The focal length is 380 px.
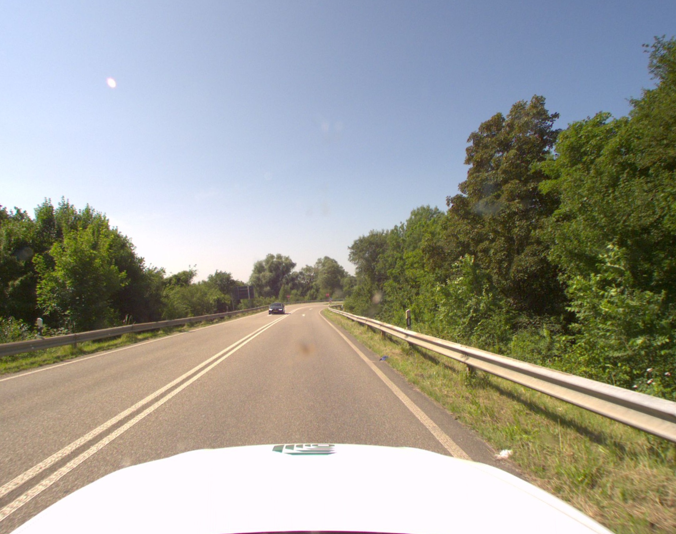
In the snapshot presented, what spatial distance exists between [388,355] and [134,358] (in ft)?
23.3

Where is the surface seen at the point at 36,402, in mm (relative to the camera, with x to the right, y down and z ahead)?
(-4888, 2152, 5559)

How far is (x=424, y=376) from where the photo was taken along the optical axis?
708 centimetres

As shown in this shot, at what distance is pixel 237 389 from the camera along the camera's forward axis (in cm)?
646

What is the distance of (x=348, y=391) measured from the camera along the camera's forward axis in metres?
6.28

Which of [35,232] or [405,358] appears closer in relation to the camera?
[405,358]

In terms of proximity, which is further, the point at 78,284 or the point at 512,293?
the point at 512,293

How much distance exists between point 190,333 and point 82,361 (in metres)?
8.33

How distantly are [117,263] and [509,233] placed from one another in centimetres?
2479

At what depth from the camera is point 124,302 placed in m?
26.0

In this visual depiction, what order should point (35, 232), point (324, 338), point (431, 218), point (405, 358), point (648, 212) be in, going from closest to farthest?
point (405, 358)
point (648, 212)
point (324, 338)
point (35, 232)
point (431, 218)

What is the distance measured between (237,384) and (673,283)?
11272 mm

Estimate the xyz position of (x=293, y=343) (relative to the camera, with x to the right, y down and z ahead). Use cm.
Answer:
(-165, 272, 1347)

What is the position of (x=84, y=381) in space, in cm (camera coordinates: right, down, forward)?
(-519, 230, 715)

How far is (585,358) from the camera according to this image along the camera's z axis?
857 centimetres

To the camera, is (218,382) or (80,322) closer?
(218,382)

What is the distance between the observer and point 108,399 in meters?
5.73

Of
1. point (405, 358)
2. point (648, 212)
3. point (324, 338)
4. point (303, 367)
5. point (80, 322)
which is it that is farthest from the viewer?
point (80, 322)

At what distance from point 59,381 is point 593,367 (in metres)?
10.7

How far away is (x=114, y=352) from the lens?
38.2ft

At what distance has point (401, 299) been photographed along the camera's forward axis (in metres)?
31.0

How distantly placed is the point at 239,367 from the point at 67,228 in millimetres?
20425

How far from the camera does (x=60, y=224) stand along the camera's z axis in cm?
2369
